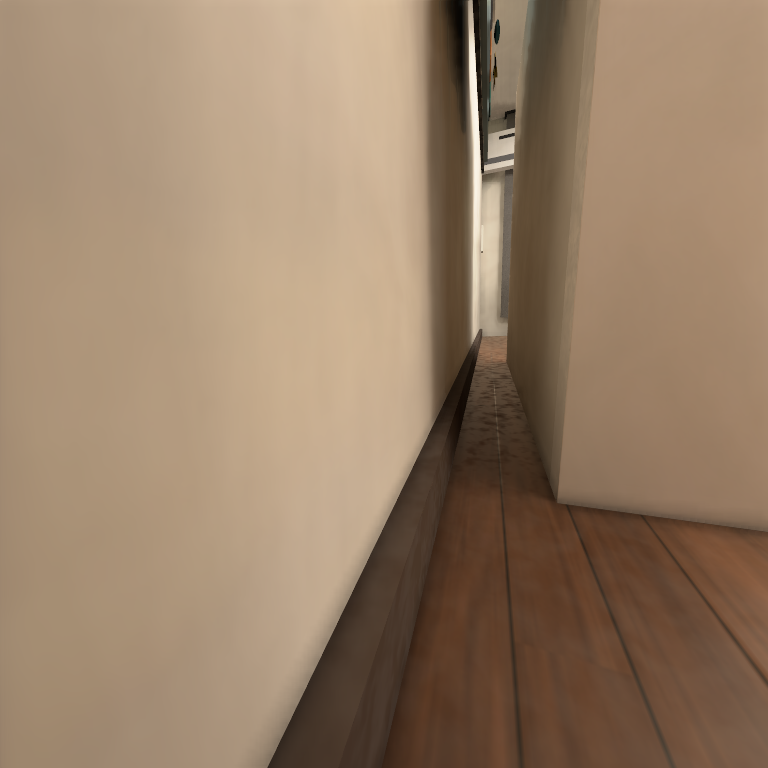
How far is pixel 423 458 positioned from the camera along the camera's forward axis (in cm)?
59.5

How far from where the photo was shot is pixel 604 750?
279mm

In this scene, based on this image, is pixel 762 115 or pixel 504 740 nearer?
pixel 504 740

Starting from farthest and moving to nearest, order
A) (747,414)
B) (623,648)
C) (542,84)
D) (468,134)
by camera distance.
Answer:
1. (468,134)
2. (542,84)
3. (747,414)
4. (623,648)

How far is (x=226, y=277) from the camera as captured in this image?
15.5 cm

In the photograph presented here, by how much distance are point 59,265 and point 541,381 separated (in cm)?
93.1

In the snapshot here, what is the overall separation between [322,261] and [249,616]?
25.3cm

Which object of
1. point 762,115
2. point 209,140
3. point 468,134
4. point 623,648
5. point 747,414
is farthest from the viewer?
point 468,134

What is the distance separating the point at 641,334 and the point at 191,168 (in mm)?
666

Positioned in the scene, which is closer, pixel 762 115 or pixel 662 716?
pixel 662 716

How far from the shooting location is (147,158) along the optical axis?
11.8cm

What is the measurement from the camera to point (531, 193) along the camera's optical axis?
113.2 cm

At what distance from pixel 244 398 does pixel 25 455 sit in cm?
8.5

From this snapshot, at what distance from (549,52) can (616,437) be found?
1.079 m

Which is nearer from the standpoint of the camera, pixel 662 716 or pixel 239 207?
pixel 239 207

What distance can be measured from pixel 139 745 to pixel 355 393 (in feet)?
0.806

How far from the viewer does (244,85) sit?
6.43 inches

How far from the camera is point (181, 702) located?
0.447ft

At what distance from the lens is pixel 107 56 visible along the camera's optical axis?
0.105 m

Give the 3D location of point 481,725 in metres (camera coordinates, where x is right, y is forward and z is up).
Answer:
(0.101, 0.300, -0.352)

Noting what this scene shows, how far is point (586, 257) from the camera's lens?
51.7 centimetres

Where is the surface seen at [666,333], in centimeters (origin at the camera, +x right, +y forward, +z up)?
(48.9, 50.5, 8.7)

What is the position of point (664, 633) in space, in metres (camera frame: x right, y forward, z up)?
(0.360, 0.374, -0.320)
